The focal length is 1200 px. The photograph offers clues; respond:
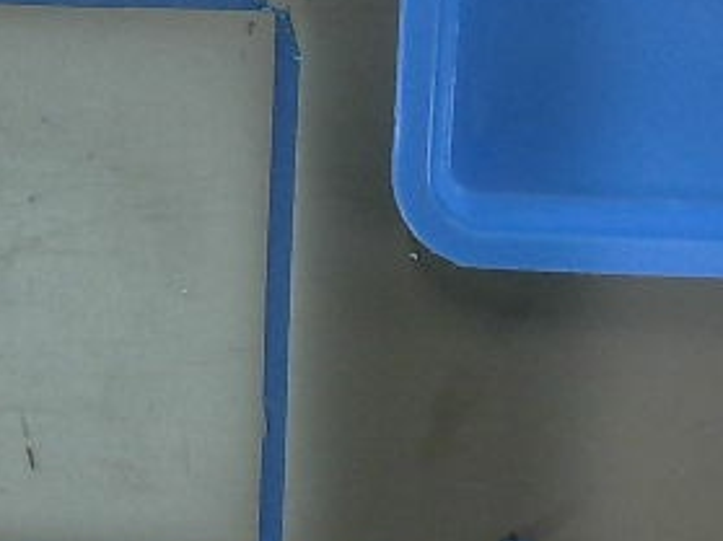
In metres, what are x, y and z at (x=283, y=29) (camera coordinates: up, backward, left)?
(0.096, -0.472, 0.031)

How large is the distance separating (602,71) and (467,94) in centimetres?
5.4

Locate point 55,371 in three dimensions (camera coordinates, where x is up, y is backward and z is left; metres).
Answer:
(-0.043, -0.501, 0.128)

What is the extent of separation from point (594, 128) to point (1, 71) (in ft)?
0.784

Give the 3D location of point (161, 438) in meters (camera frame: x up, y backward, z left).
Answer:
(-0.071, -0.510, 0.085)

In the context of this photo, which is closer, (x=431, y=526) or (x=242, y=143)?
(x=242, y=143)

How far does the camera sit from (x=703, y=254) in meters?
0.471

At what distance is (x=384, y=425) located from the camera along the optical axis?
1.687 ft

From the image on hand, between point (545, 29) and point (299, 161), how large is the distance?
0.363 feet

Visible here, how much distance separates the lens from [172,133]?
0.479 m

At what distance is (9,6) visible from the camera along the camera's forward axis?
46.4 cm

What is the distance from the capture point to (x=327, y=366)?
507mm

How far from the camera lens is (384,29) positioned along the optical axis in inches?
18.65

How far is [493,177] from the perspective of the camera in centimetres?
48.9

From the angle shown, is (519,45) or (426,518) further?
(426,518)

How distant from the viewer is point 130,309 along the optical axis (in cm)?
49.6

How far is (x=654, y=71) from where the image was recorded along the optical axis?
0.482 metres

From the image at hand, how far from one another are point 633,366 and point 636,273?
0.190ft

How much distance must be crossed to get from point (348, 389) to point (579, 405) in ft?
0.318

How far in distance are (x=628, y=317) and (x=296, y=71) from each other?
171mm
